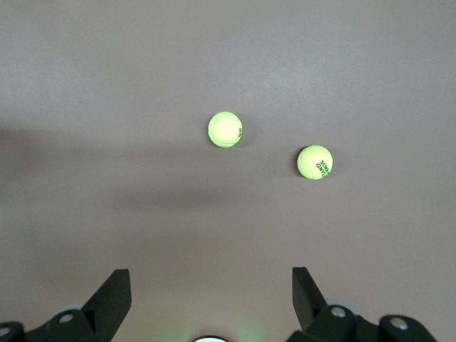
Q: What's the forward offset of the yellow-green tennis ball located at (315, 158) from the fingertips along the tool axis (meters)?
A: 0.363 m.
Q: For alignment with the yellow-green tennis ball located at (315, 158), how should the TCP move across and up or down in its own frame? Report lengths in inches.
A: Right by 7.0 in, up by 1.7 in.
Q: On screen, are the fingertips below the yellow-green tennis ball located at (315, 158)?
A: Yes.
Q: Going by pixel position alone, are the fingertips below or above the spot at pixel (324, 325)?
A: Above.
